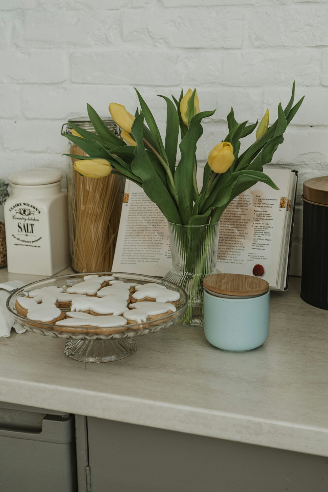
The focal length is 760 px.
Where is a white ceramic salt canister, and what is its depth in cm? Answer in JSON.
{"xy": [37, 223], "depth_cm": 157.2}
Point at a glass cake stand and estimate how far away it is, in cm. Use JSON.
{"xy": [93, 336], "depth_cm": 116.3}
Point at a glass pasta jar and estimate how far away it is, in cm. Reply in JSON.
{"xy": [92, 210], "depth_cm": 155.9}
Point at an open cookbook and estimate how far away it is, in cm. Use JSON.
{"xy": [237, 232], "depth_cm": 149.1}
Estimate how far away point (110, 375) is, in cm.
120.7
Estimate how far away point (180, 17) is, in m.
1.557
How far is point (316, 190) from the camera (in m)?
1.378
